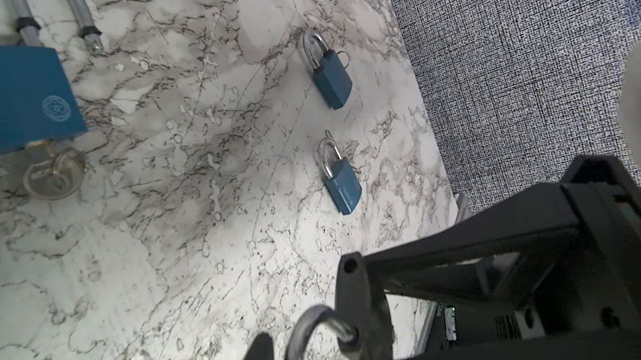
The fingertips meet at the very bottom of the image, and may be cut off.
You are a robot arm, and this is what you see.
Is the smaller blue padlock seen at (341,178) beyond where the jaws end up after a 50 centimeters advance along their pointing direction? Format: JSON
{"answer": false}

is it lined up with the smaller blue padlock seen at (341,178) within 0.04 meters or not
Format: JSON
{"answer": false}

